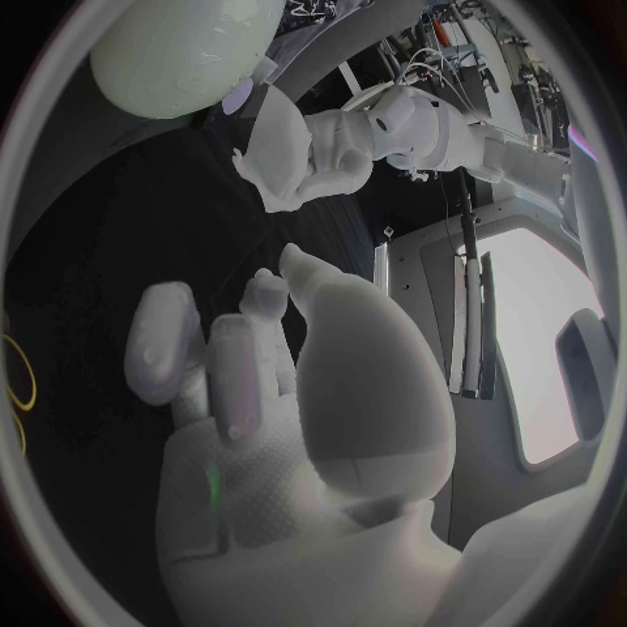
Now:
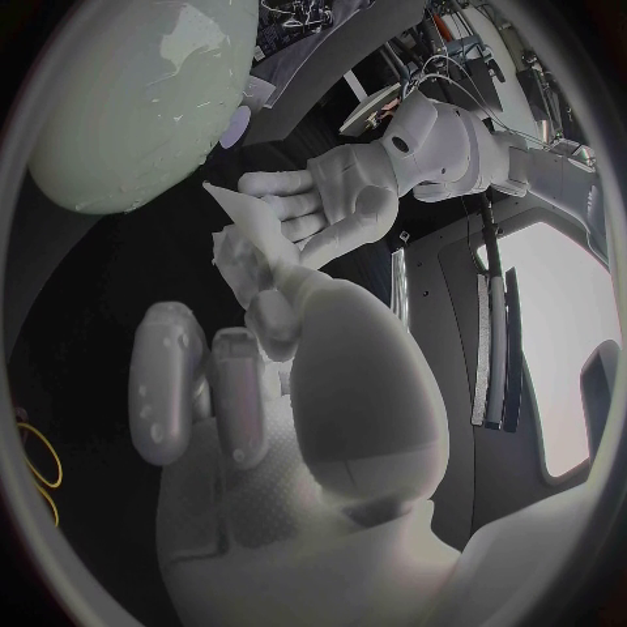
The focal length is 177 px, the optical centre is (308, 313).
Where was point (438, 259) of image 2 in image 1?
[419, 255]
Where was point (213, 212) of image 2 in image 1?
[203, 183]
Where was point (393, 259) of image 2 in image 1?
[377, 253]
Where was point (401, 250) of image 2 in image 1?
[385, 245]
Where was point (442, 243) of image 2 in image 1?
[424, 241]
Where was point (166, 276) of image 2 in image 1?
[154, 239]
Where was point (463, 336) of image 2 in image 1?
[441, 328]
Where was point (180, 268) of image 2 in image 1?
[169, 233]
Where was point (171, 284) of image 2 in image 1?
[159, 247]
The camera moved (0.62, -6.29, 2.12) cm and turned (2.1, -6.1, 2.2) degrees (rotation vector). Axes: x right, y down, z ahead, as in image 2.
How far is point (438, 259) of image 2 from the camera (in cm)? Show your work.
Match in image 1: (419, 255)
Lens distortion: too large to triangulate
Estimated depth ≈ 230.8 cm
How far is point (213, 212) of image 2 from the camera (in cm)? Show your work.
Match in image 1: (203, 183)
Lens distortion: too large to triangulate
Estimated depth ≈ 64.2 cm
